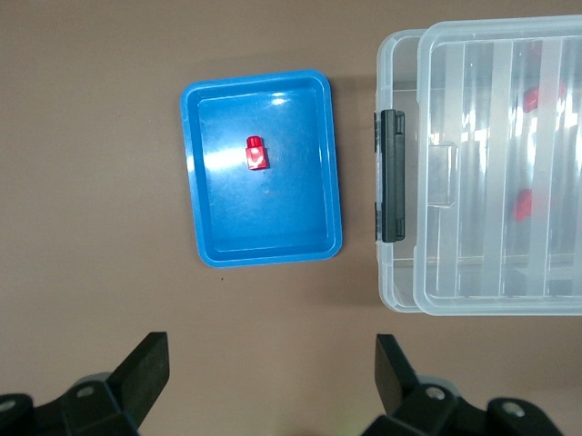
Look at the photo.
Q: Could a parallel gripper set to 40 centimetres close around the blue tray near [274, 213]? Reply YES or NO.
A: YES
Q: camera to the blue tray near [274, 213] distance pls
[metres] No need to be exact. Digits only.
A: 0.66
